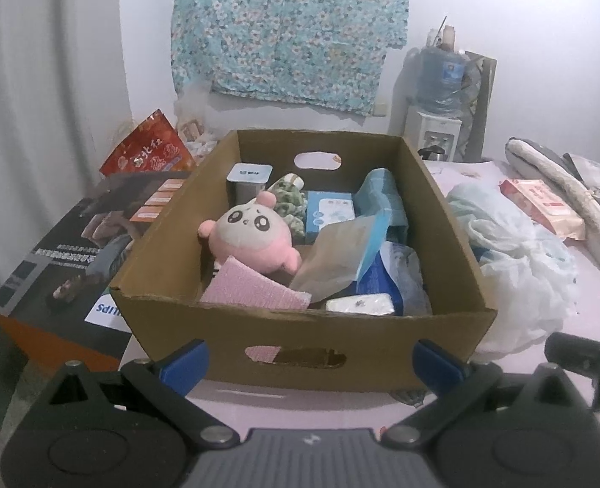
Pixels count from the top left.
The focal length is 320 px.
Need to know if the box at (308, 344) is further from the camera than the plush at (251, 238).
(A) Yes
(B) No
(B) No

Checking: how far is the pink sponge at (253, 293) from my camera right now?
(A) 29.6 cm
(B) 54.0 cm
(A) 29.6 cm

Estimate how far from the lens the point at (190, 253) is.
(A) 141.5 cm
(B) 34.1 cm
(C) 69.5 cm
(B) 34.1 cm

